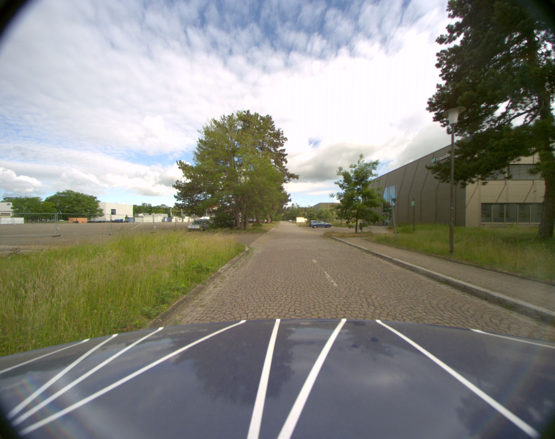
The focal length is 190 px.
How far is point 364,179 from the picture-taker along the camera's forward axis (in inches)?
706

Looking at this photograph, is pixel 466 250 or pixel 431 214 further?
pixel 431 214

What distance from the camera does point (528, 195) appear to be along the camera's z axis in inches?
796

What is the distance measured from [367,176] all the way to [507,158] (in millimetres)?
10155

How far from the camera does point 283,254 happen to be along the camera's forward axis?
31.0 feet

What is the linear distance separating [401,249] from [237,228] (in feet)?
59.6

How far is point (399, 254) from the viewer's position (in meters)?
9.14

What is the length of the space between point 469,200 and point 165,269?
91.6 feet

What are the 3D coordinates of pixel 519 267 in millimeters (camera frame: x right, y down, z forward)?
(6918, 1323, 5597)

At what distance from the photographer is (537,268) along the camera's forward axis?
548 cm

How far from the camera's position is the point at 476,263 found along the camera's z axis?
20.9ft

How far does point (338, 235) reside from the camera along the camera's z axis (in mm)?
16870

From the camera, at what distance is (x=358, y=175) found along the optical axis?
17.9 metres

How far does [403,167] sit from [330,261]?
31.2 meters

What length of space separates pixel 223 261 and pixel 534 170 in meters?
11.8

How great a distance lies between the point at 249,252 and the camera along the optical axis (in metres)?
10.5

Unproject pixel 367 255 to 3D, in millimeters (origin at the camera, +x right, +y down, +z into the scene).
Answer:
(4363, 1648, 9562)

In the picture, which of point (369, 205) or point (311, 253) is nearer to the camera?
point (311, 253)

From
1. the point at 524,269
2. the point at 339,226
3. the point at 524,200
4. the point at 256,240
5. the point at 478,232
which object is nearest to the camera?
the point at 524,269

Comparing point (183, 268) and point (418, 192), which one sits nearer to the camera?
point (183, 268)

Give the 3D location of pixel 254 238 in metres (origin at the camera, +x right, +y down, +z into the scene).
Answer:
(-2.25, 1.49, 17.86)

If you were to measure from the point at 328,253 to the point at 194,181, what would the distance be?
20.6 meters

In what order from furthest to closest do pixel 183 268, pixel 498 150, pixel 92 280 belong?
1. pixel 498 150
2. pixel 183 268
3. pixel 92 280
